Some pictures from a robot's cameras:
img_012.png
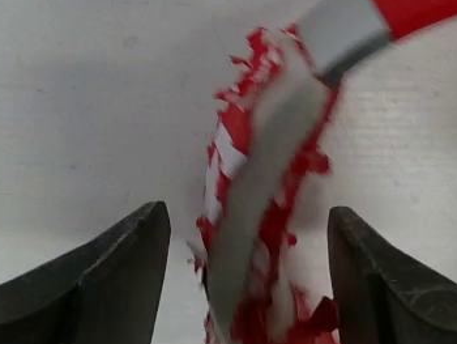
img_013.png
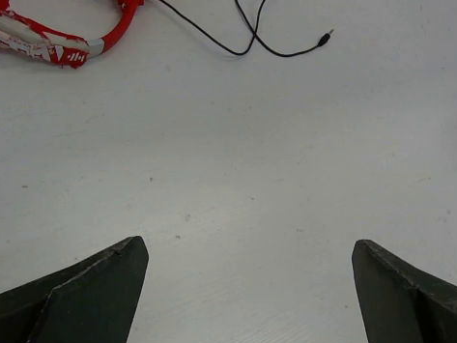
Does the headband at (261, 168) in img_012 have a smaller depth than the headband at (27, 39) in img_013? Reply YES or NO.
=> YES.
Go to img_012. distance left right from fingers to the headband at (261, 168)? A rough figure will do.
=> Right: 5 millimeters.
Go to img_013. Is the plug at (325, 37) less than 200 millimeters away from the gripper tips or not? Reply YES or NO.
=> NO.
